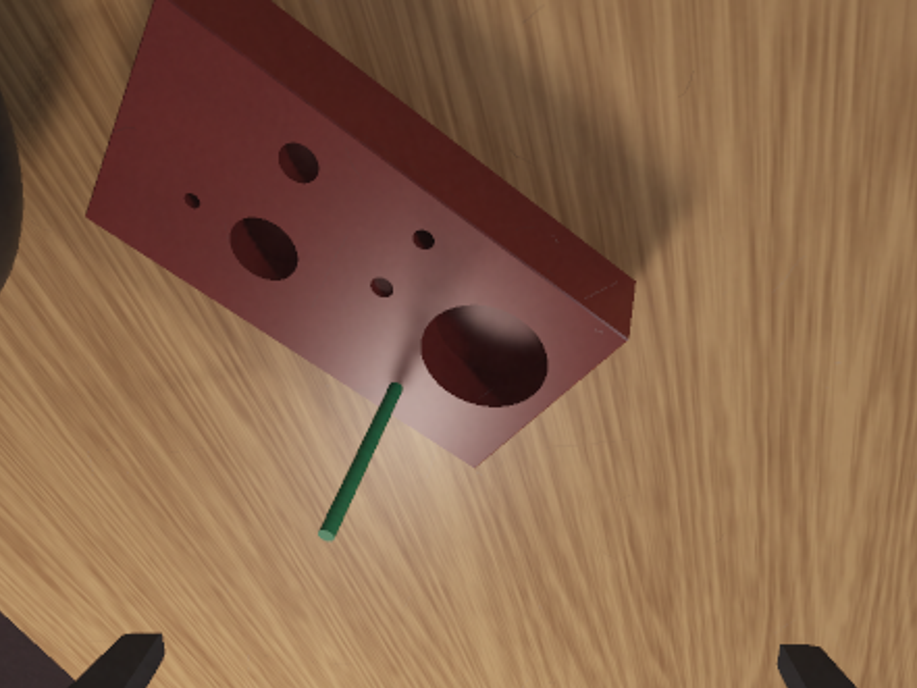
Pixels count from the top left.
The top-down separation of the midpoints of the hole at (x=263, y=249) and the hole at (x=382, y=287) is 37 millimetres.
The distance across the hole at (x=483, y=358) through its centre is 40 millimetres.
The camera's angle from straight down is 41 degrees.
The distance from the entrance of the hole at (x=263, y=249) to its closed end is 12 millimetres.
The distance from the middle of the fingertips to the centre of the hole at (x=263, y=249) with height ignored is 90 millimetres.
